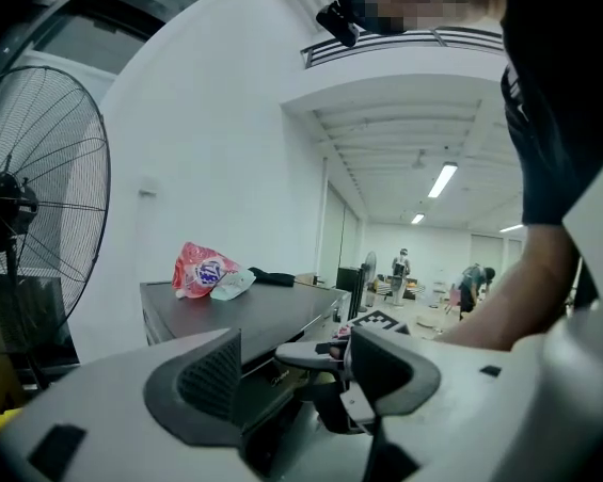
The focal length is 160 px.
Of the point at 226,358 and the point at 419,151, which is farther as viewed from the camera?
the point at 419,151

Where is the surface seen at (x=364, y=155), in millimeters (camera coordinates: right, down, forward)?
(1037, -1424, 2407)

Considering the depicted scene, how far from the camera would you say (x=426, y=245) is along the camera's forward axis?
13.181 feet

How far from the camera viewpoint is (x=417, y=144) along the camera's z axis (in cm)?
181.7

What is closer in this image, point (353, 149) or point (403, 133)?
point (403, 133)

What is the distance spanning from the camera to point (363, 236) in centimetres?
468.4

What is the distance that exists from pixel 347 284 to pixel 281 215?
1.768 meters

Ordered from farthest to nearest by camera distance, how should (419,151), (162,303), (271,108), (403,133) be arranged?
(419,151), (403,133), (271,108), (162,303)

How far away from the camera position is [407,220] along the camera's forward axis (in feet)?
13.941

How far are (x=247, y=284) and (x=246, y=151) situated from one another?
3.376ft

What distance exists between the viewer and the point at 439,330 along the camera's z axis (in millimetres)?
2257

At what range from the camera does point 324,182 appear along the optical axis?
7.796 ft

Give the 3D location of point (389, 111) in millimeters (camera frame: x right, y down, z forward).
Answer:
(1016, -1517, 1466)

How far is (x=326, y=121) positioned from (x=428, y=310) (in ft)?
14.763

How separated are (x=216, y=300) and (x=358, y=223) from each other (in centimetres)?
482.8

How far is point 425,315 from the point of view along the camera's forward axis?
9.643 ft

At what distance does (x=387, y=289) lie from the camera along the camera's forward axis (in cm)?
401.8

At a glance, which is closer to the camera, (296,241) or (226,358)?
(226,358)

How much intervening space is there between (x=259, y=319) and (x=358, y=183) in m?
3.692

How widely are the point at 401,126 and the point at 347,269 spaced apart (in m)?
2.285

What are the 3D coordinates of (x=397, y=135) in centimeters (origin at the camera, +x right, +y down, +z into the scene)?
(129.8, -143.5, 179.7)

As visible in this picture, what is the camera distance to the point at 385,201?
3993 millimetres

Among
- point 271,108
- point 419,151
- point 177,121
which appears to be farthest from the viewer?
point 419,151
